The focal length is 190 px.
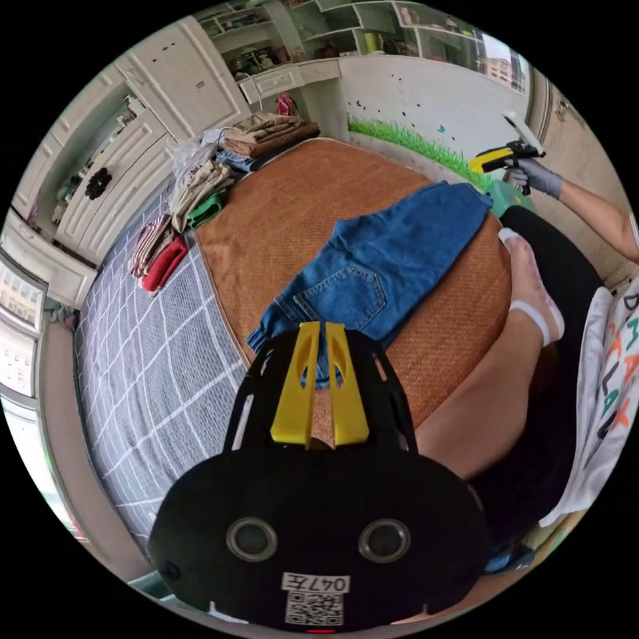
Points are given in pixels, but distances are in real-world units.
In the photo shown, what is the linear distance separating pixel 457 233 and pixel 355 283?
0.298 meters

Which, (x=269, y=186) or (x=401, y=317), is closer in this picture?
(x=401, y=317)

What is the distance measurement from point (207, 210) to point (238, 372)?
625mm

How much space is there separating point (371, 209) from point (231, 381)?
56.3cm

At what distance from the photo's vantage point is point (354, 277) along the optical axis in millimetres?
377

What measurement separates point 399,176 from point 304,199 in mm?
324

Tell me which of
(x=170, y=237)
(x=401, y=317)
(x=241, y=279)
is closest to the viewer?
(x=401, y=317)

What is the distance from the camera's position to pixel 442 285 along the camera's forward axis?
0.342 m

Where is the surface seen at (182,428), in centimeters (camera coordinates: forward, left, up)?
(38.5, 38.6, -29.1)

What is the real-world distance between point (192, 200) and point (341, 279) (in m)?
0.725

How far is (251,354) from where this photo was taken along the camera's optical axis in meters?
0.396

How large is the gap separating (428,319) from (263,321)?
1.079ft

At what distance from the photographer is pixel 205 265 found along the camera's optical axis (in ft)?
1.735

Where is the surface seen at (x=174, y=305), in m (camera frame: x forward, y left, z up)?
(0.523, 0.502, 0.064)

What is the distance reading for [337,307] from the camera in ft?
1.205

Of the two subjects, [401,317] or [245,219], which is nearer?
[401,317]

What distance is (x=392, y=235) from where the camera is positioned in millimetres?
395

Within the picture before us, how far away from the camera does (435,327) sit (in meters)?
0.324

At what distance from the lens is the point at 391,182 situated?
45.9 centimetres

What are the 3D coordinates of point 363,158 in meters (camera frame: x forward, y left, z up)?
(0.529, -0.158, 0.624)

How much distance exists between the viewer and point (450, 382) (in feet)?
0.959

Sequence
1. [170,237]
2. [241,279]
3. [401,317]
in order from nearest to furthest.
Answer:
[401,317], [241,279], [170,237]

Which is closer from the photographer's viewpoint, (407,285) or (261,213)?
(407,285)
